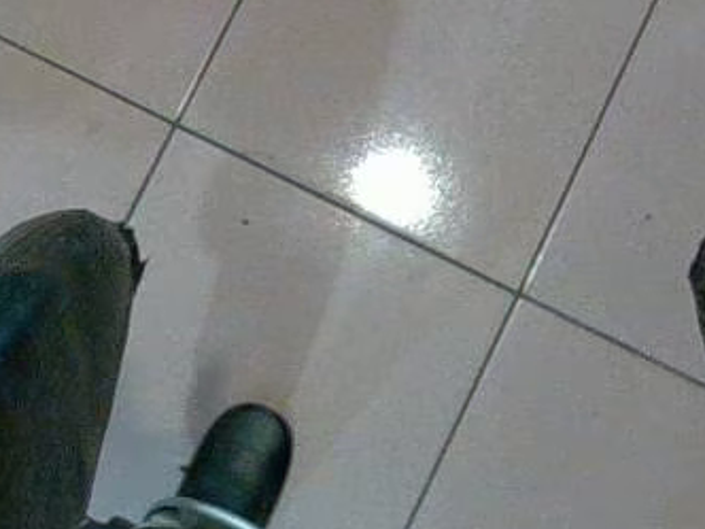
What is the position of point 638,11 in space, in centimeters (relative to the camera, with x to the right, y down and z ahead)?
(22.7, -20.1, 67.7)

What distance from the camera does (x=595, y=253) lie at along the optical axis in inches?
26.29

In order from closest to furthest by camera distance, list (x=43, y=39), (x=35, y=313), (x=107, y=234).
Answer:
(x=35, y=313), (x=107, y=234), (x=43, y=39)

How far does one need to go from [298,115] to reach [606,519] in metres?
0.381

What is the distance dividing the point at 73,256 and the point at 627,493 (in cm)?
65.2

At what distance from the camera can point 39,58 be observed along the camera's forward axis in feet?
2.075

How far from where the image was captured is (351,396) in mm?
647

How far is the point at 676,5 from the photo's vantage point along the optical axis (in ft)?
2.232

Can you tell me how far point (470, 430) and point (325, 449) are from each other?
109mm

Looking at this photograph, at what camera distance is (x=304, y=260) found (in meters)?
0.647

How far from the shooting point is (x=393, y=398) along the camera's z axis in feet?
2.133

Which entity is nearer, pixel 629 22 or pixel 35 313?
pixel 35 313

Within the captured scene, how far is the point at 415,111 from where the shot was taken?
658 millimetres

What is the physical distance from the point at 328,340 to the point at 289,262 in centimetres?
6.5

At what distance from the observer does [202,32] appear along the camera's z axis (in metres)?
0.645

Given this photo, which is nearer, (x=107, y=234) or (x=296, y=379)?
(x=107, y=234)

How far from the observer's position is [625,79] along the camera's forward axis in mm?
674

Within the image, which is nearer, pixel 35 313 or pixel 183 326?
pixel 35 313

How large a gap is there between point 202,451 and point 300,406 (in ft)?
0.253

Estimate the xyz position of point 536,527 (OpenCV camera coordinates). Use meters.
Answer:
(0.137, 0.195, 0.657)

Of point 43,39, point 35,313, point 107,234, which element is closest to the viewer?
point 35,313

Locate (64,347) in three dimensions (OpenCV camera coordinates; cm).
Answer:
(-2.5, 0.7, 7.5)

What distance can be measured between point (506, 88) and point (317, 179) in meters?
0.163
